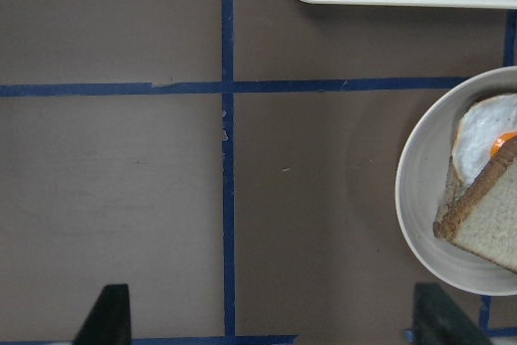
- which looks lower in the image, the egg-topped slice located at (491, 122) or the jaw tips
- The jaw tips are lower in the image.
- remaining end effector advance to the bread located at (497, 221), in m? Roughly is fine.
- Roughly 0.21 meters ahead of the tips.
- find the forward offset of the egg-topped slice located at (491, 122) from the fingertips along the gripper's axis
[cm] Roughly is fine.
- I'd say 22 centimeters.
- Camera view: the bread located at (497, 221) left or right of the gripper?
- The bread located at (497, 221)? right.
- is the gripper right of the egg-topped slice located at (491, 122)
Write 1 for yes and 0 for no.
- 0
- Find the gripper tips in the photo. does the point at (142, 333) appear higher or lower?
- In the photo, the point at (142, 333) appears lower than the gripper tips.
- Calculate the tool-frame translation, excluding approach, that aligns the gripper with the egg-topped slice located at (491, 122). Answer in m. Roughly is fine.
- Move 0.20 meters to the right and 0.04 meters up.
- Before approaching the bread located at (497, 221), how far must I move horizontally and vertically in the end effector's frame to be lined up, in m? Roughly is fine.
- To line the gripper up with the bread located at (497, 221) in its own frame, it should move 0.20 meters to the right and 0.04 meters down.
